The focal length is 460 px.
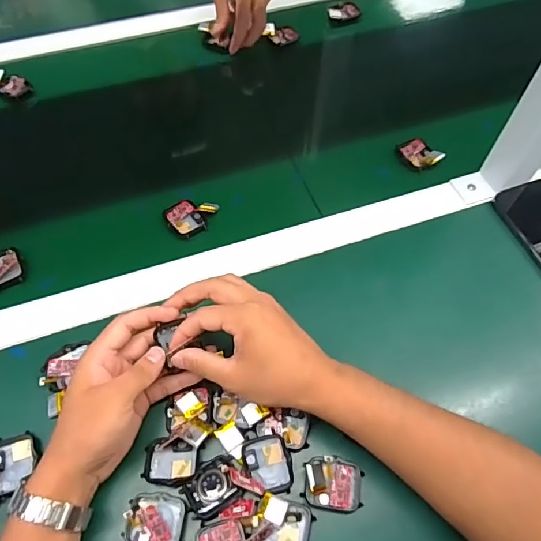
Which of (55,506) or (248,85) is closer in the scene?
(55,506)

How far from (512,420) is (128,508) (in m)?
0.331

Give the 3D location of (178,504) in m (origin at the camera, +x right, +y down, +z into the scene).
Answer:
(-0.073, 0.185, 0.366)

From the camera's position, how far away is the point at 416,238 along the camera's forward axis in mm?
491

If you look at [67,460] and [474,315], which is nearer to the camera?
[67,460]

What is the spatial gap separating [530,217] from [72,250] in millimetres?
491

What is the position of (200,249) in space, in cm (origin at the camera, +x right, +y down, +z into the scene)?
(-7.6, -2.3, 50.2)

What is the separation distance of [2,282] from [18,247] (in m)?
0.042

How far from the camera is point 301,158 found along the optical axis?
1.829 ft

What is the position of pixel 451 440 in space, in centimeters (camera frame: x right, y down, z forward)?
(12.8, 12.1, 32.7)

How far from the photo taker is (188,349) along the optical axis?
370 millimetres

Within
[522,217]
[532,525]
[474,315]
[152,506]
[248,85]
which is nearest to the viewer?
[532,525]

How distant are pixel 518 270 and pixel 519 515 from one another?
0.246m

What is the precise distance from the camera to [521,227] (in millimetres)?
498

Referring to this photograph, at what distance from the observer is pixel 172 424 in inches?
15.45

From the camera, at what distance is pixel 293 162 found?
557 mm

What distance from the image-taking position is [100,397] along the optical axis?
33.8 cm

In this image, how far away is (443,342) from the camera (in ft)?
1.458

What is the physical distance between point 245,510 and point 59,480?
138 mm

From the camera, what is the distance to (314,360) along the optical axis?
350mm

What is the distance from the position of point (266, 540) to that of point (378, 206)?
1.157 ft

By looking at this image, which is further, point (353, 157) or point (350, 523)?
point (353, 157)

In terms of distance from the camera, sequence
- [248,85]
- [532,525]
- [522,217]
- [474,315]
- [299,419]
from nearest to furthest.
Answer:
[532,525] → [299,419] → [474,315] → [522,217] → [248,85]
